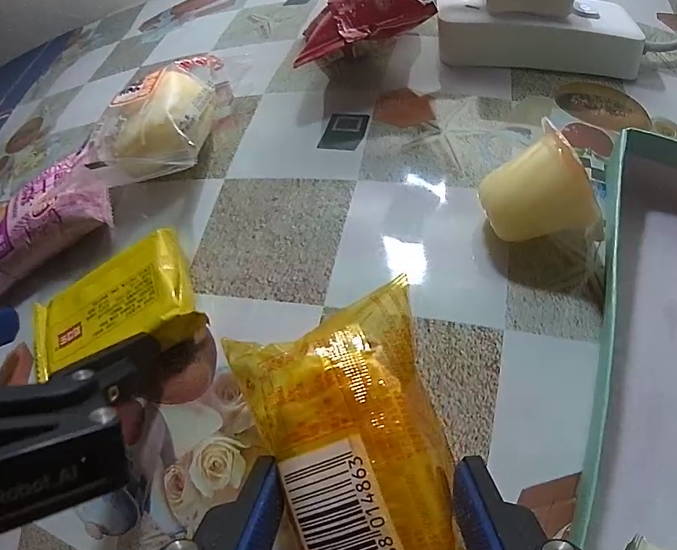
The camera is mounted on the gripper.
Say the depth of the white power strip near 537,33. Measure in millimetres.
Estimated at 192 millimeters.
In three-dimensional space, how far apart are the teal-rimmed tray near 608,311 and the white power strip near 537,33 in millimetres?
My estimate is 158 millimeters.
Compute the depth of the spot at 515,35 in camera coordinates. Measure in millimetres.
198 millimeters from the camera.
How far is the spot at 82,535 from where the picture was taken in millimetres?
I'd estimate 144 millimeters.
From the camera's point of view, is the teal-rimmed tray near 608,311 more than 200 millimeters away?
nope
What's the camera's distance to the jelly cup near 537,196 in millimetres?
That's 140 millimeters.
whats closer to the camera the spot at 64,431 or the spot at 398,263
The spot at 64,431 is closest.
